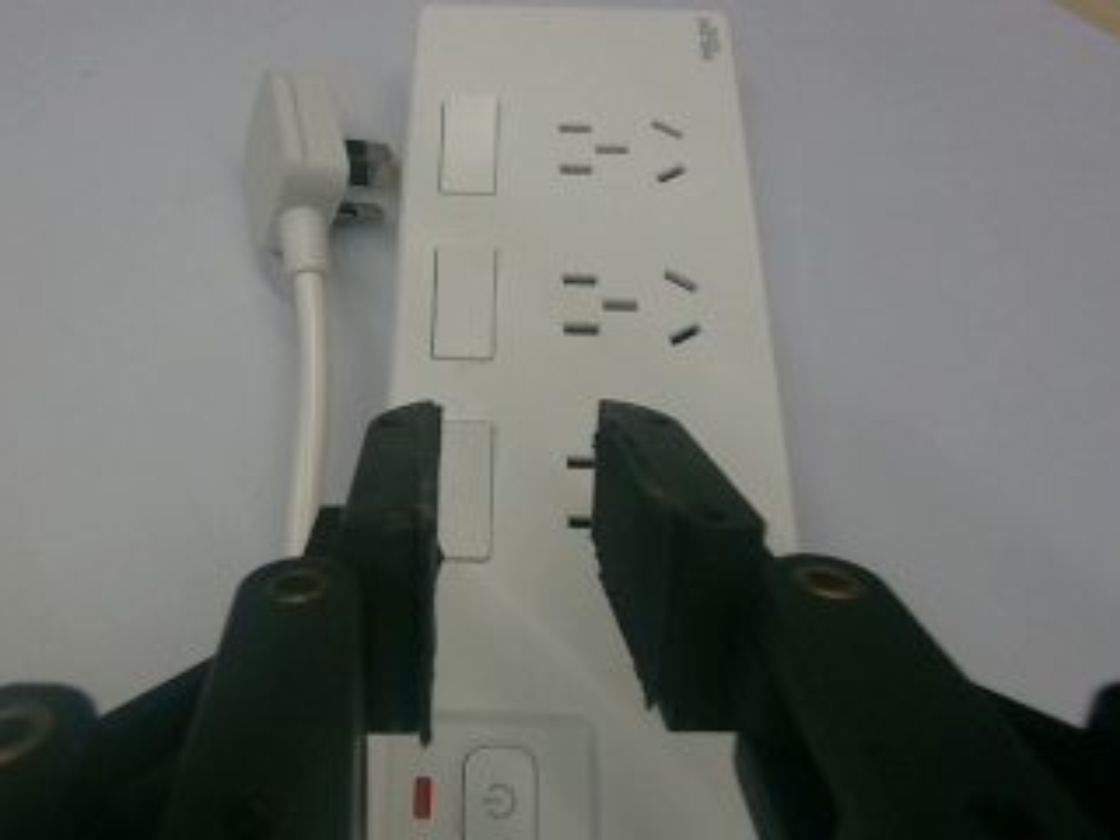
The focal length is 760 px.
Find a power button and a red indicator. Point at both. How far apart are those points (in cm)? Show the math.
Power button: at (498, 778), depth ≈ 13.5 cm
Red indicator: at (421, 782), depth ≈ 13.5 cm
Offset across the image ≈ 1.4 cm
Depth offset = 13.5 - 13.5 = 0.0 cm
Distance = √(offset across the image² + depth offset²) = √(1.4² + 0.0²) = 1.4 cm
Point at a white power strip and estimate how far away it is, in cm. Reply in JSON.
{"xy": [582, 295], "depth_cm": 17.3}
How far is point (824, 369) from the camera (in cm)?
19.3
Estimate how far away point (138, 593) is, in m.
0.17
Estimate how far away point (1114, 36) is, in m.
0.23
